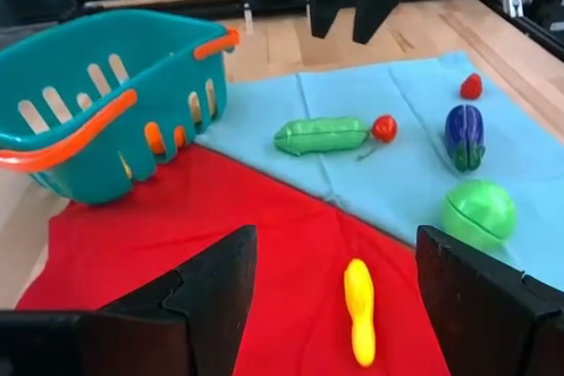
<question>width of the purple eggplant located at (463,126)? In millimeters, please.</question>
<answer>~31 millimeters</answer>
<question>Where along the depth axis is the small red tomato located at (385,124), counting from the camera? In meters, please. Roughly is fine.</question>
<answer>~0.35 meters</answer>
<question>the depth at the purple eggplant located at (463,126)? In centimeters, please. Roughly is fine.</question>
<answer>~32 centimeters</answer>
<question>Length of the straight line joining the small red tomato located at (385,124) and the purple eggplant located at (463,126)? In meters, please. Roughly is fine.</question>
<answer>~0.07 meters</answer>
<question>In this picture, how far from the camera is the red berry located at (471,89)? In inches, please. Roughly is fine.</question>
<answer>~16 inches</answer>
